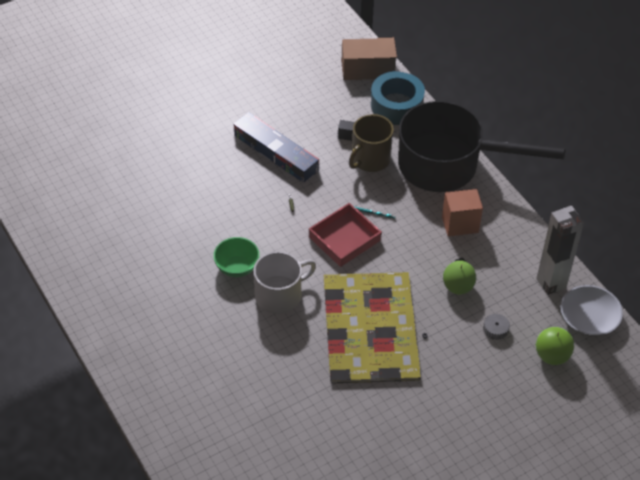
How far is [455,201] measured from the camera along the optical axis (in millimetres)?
2586

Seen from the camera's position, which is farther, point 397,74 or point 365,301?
point 397,74

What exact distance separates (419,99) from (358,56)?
0.171m

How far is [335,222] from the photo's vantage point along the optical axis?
8.672ft

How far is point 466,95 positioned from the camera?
4.186 metres

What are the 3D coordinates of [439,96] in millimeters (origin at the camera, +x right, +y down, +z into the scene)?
(377, -453, 4182)

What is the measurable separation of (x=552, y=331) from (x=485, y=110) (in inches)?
72.02

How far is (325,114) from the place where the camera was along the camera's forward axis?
9.303 ft

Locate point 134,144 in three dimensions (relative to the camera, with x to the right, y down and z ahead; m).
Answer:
(-0.389, -0.200, 2.773)

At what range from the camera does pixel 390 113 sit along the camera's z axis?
2.795 metres

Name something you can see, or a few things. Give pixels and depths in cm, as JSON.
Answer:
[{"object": "mug", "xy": [279, 281], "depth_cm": 254.7}, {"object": "block", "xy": [462, 212], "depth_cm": 257.5}]

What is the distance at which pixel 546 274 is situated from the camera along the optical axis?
8.246 feet

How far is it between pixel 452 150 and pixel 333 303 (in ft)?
1.562

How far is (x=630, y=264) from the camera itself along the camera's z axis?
376.8 cm

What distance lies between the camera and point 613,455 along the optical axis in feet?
7.619

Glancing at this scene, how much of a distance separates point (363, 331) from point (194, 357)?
1.040 ft

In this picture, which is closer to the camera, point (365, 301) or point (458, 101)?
point (365, 301)

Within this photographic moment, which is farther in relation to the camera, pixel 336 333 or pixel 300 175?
pixel 300 175
